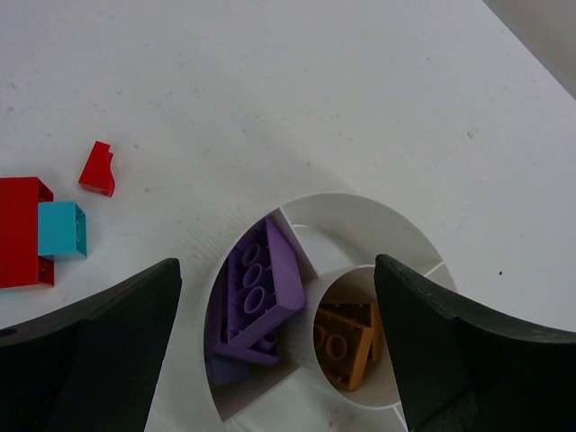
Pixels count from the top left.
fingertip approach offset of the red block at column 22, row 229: 4.2 cm
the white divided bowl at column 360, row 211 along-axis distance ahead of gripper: 6.0 cm
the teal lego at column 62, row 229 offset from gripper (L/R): 12.7 cm to the left
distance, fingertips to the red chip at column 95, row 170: 15.8 cm
